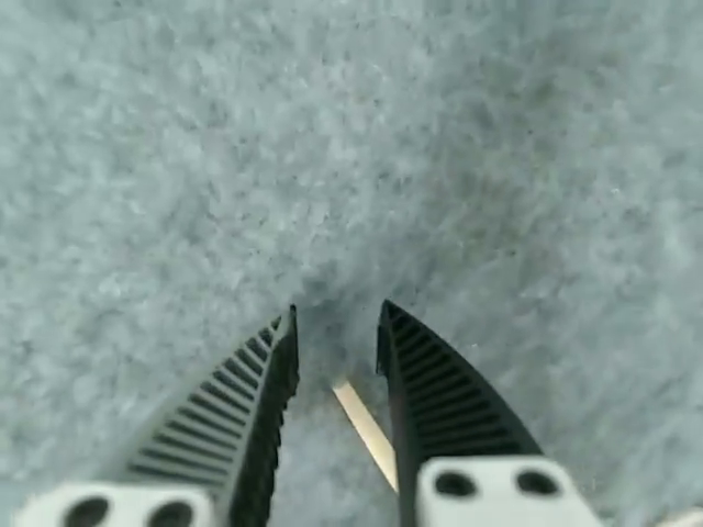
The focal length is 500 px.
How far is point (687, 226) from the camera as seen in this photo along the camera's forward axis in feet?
0.476

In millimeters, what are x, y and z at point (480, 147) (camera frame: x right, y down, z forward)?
(36, -30, 132)

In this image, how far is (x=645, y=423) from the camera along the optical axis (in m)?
0.163

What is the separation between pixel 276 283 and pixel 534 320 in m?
0.077

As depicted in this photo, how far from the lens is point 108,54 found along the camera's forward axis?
0.376 feet

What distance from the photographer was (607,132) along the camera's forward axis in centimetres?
13.4

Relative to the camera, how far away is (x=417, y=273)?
0.139 metres

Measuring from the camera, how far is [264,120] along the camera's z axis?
0.402ft

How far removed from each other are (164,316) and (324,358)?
46 mm

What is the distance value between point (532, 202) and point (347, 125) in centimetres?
5.5

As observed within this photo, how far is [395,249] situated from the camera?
136 millimetres

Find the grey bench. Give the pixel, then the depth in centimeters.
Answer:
(166, 132), 12.1 centimeters

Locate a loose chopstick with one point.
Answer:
[368,432]

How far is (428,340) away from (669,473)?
4.91 inches

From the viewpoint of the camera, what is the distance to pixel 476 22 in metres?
0.122

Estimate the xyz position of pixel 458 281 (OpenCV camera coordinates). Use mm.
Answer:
(33, 6, 142)
